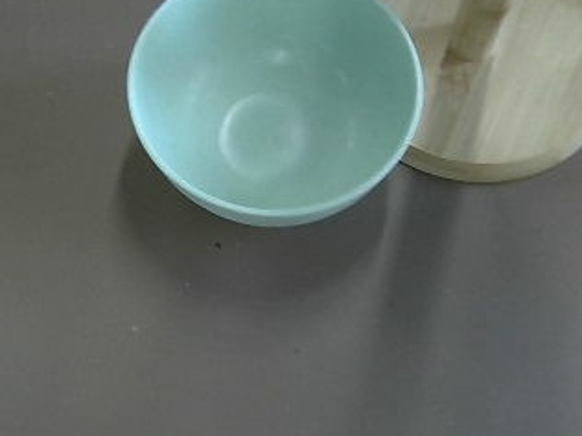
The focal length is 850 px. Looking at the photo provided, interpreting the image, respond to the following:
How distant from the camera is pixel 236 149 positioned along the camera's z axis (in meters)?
0.432

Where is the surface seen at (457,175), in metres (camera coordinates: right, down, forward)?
(0.083, -0.021, 0.435)

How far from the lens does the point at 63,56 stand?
460mm

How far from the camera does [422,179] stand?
43.8cm

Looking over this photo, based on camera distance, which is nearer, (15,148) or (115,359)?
(115,359)

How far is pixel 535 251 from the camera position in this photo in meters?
0.423

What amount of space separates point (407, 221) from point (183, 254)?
4.43 inches

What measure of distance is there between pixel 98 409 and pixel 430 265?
17.3 centimetres

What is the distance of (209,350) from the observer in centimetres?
39.9

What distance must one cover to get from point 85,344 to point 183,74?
0.142 meters

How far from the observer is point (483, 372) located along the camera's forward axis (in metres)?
0.399

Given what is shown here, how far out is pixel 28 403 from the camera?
387 millimetres

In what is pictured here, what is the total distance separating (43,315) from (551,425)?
0.798 feet

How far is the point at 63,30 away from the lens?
18.35 inches

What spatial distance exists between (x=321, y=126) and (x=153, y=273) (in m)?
0.112

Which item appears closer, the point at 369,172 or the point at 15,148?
the point at 369,172

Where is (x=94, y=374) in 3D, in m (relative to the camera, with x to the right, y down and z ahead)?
(-0.092, 0.074, 0.393)

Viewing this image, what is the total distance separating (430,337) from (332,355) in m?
0.047

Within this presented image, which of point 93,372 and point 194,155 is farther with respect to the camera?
point 194,155

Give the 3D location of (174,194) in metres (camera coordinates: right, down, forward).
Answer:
(-0.059, -0.012, 0.430)

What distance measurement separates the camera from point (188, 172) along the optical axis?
40.8 centimetres
